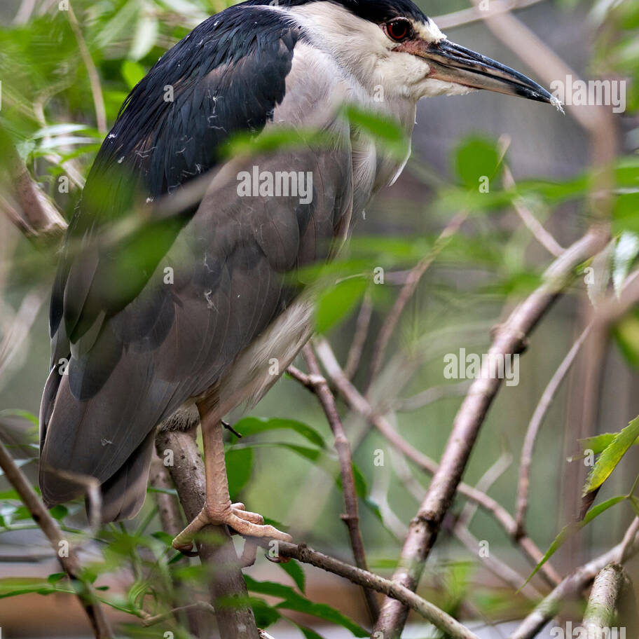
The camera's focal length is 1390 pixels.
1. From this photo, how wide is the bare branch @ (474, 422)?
~0.6 inches
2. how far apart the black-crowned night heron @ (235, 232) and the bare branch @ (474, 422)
~7.3 inches
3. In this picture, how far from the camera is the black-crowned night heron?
~33.7 inches
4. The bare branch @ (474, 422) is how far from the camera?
~31.6 inches
